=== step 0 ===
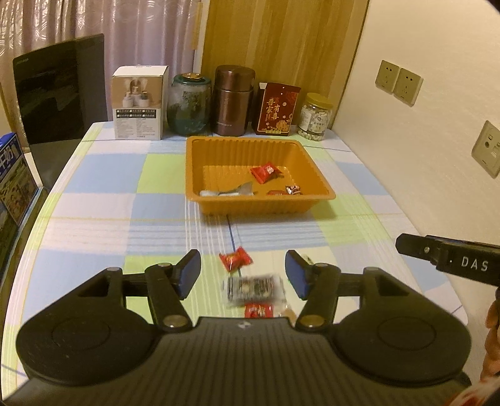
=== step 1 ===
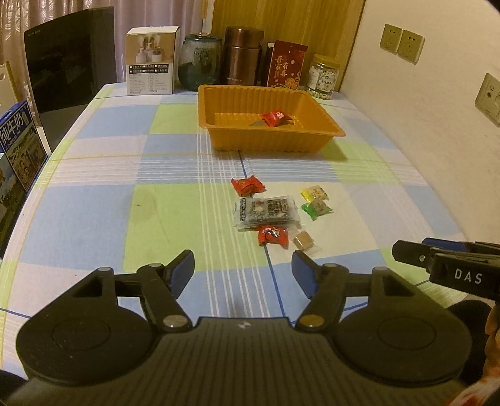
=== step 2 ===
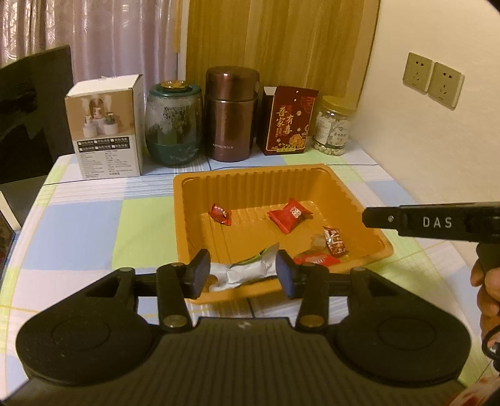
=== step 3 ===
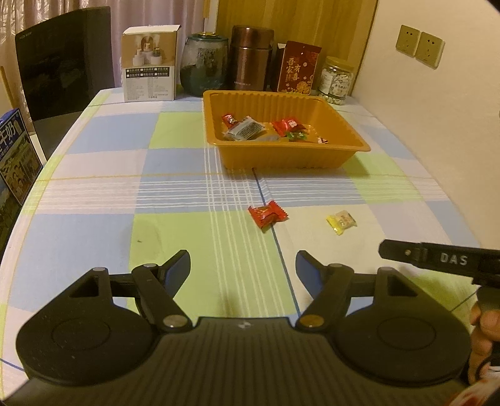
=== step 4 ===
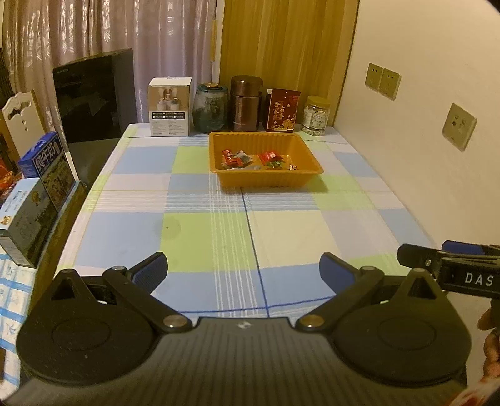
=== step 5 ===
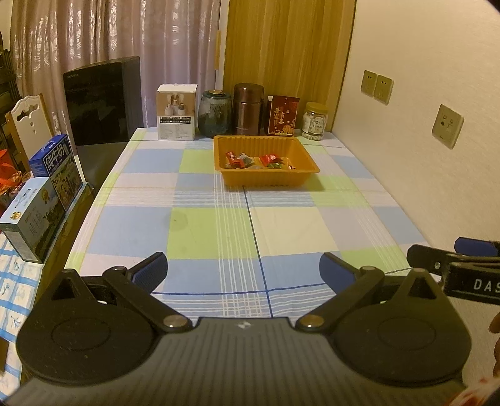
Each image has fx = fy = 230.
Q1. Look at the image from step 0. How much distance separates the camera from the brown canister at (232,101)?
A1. 58.8 cm

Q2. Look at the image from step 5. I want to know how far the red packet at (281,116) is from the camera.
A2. 82.8 cm

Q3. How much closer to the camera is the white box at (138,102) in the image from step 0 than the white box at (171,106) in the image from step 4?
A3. 16.9 cm

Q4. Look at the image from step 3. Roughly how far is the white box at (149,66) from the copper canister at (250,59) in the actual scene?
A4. 24.8 cm

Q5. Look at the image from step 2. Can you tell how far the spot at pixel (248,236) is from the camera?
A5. 35.0 cm

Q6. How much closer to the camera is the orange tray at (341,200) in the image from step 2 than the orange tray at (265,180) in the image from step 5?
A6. 24.2 cm

